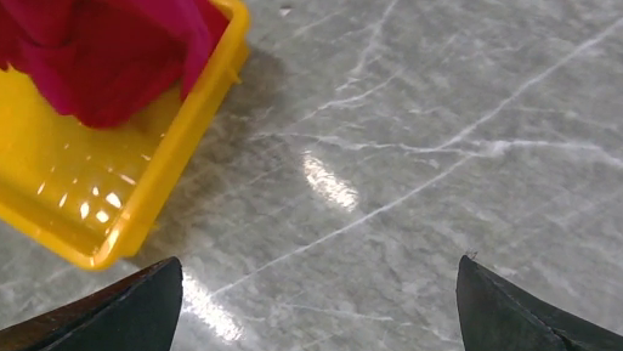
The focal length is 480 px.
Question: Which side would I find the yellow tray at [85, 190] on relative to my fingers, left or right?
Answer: Left.

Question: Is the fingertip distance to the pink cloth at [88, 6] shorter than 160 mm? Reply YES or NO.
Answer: NO.

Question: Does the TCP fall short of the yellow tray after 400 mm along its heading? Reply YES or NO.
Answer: NO.

